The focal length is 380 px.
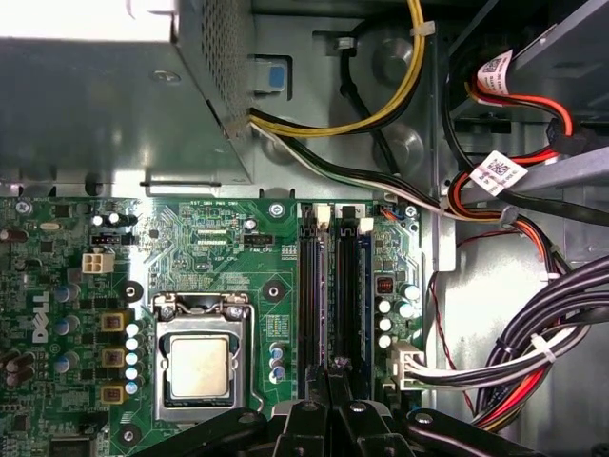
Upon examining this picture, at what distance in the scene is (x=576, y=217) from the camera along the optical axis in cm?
14.5

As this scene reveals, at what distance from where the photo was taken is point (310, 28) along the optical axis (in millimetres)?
219

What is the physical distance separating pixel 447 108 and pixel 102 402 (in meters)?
0.21

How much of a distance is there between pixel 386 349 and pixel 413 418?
3.93 inches

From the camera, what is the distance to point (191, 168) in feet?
0.56

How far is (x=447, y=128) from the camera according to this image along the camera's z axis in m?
0.15

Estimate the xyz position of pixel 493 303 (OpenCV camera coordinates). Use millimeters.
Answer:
(114, 42, 224)

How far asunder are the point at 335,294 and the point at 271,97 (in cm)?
11.7

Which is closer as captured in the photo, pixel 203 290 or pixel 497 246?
pixel 203 290

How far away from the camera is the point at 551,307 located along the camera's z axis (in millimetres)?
154

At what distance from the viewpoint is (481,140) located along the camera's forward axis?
21.6 cm

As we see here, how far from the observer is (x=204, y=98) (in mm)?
87

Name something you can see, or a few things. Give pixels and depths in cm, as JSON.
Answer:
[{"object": "CPU socket", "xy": [198, 367], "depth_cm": 19.3}, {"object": "metal power supply box", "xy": [105, 106], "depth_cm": 9.1}]

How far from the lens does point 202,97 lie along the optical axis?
8.6cm

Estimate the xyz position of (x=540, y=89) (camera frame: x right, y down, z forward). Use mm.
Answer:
(109, -66, 172)

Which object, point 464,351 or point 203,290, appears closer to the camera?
point 203,290

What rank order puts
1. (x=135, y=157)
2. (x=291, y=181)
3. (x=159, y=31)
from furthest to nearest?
(x=291, y=181) > (x=135, y=157) > (x=159, y=31)

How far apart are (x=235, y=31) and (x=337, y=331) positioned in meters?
0.14
